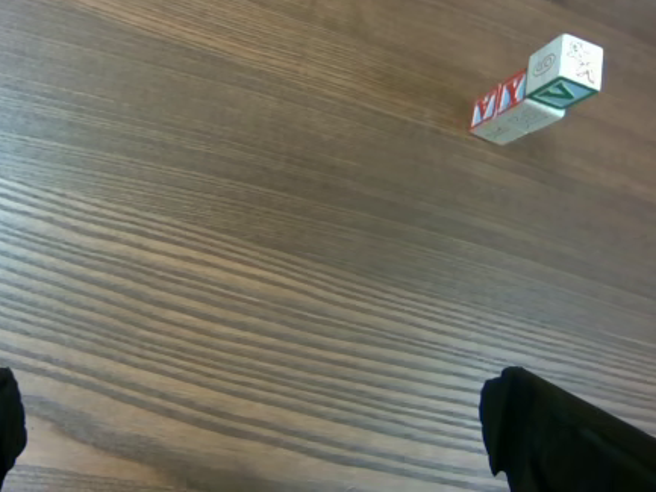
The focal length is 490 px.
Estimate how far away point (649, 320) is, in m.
0.381
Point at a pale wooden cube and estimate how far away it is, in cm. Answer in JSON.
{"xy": [564, 84], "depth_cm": 29.5}
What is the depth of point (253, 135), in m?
0.331
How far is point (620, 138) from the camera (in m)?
0.412
